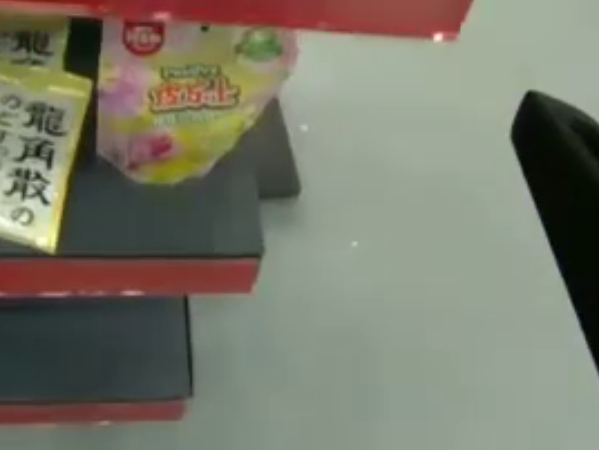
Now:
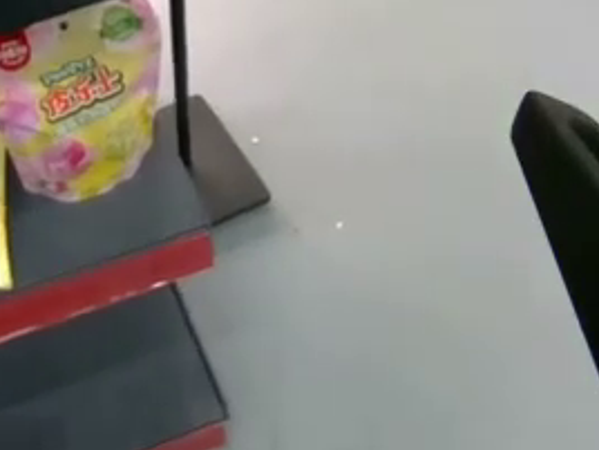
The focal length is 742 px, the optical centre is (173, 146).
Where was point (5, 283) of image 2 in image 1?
[49, 245]
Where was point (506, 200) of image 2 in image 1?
[519, 277]
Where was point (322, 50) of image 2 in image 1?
[402, 59]
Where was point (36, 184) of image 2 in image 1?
[110, 154]
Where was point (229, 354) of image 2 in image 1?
[208, 329]
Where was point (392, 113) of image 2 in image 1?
[445, 149]
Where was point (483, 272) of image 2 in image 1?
[472, 338]
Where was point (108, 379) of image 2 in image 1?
[94, 322]
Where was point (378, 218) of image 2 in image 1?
[394, 249]
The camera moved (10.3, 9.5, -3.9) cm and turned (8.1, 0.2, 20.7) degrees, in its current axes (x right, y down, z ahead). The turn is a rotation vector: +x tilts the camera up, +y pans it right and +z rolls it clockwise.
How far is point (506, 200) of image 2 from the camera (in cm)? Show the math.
In image 1: (519, 277)
Lens distortion: small
With the camera's turn undone = (519, 277) rotated by (-8.1, -0.2, -20.7) degrees = (567, 250)
Shift in x = 567 - 506 = 61 px
Pixels from centre = 567 - 173 = 394 px
Depth = (focal length * move right - pixels from centre * move ahead) / shift = (742 * 10.3 - 394 * (-3.9)) / 61 = (7642.6 - (-1536.6)) / 61 = 9179.2 / 61 = 150.5 cm
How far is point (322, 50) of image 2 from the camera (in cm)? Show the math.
In image 1: (402, 59)
Lens distortion: small
With the camera's turn undone = (402, 59) rotated by (-8.1, -0.2, -20.7) degrees = (370, 88)
Shift in x = 370 - 322 = 48 px
Pixels from centre = 370 - 173 = 197 px
Depth = (focal length * move right - pixels from centre * move ahead) / shift = (742 * 10.3 - 197 * (-3.9)) / 48 = (7642.6 - (-768.3)) / 48 = 8410.9 / 48 = 175.2 cm
